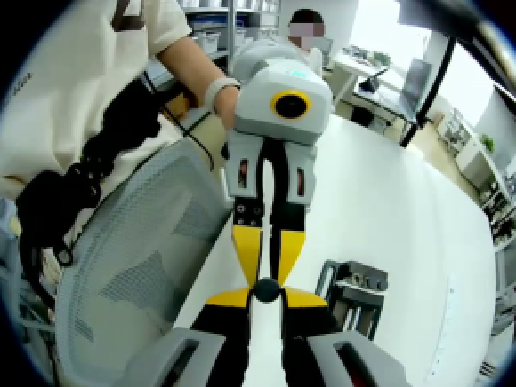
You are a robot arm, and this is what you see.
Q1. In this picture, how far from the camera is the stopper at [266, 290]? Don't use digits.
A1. Eleven centimetres.

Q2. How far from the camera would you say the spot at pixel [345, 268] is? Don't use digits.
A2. Twenty-four centimetres.

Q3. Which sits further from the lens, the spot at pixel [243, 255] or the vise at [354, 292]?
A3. The vise at [354, 292].

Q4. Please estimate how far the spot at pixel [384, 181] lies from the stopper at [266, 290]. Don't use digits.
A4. Forty-five centimetres.

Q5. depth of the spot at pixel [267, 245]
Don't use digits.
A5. Thirty centimetres.

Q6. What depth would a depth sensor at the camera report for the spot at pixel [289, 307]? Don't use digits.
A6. Eight centimetres.

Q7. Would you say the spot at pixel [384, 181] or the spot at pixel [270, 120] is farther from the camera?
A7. The spot at pixel [384, 181].

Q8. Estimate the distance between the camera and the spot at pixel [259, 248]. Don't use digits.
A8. Thirteen centimetres.

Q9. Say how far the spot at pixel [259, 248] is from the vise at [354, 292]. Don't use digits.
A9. Nineteen centimetres.

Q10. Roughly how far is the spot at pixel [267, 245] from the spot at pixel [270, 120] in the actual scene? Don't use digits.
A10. Twenty-two centimetres.

